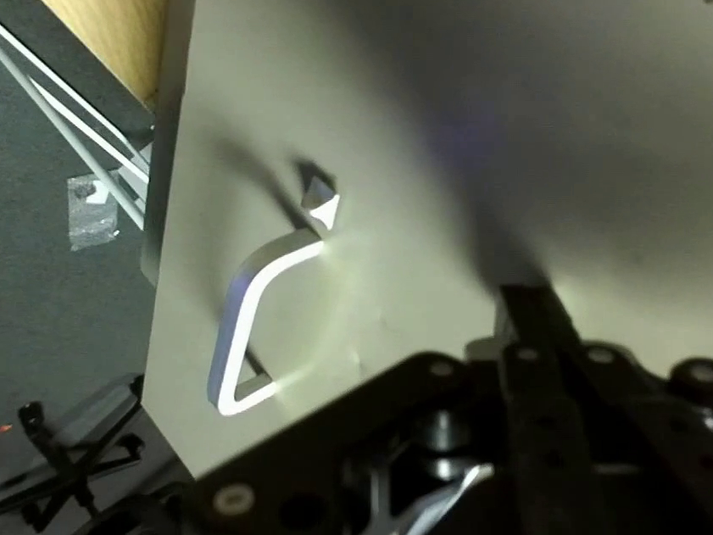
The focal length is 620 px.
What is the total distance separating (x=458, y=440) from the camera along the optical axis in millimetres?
120

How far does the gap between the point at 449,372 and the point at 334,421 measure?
0.03 meters

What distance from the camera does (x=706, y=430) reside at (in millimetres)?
92

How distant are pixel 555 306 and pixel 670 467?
0.250 feet

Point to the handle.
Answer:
(239,320)

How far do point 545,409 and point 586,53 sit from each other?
84mm

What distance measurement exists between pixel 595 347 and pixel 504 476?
0.184ft

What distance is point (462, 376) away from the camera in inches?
4.80

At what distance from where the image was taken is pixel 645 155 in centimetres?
13.8

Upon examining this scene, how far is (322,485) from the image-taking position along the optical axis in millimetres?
93

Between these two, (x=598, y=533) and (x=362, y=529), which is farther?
(x=362, y=529)

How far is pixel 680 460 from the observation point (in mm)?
86

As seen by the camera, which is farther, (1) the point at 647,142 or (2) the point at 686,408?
(1) the point at 647,142

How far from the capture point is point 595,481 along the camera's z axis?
0.08 meters

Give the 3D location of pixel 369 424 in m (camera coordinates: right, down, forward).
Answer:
(0.002, 0.027, 0.105)

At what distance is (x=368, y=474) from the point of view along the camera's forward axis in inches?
4.05

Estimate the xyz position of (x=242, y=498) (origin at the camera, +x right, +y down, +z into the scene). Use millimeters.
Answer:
(-16, 33, 90)
